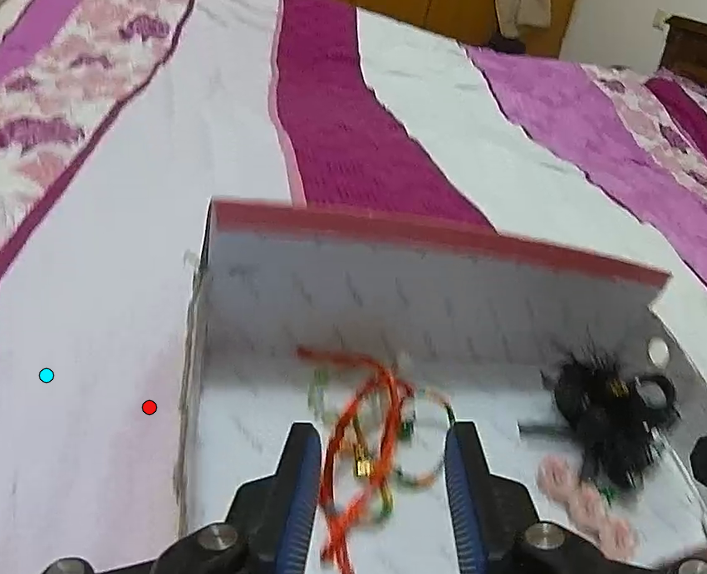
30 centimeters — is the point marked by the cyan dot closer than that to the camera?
Yep.

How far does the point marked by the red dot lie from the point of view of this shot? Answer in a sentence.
From the viewpoint of this photo, the point marked by the red dot is 21.7 centimeters away.

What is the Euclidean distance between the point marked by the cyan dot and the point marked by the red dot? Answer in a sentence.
The direct distance between the point marked by the cyan dot and the point marked by the red dot works out to 5.7 centimeters.

